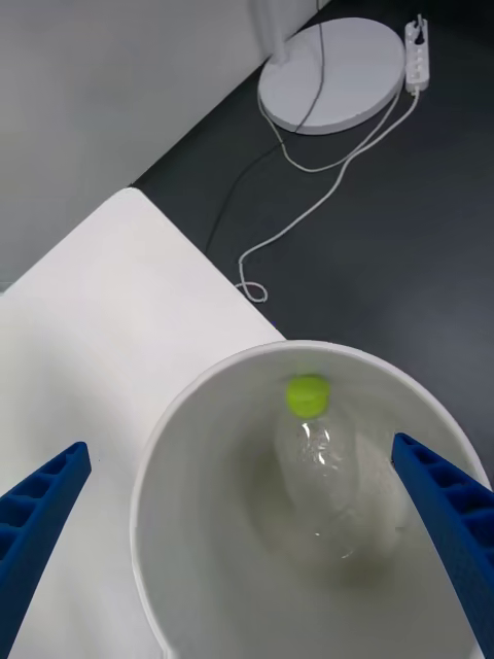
From where the picture was taken, the gray bin located at column 185, row 411 is about 0.27 m away.
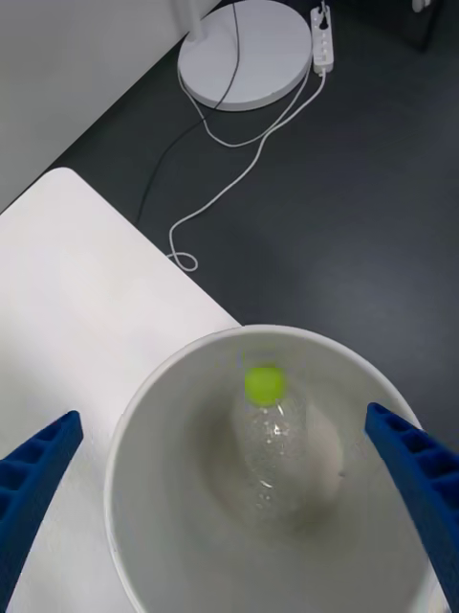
From where the picture was taken, the gray bin located at column 163, row 498 is about 0.31 m away.
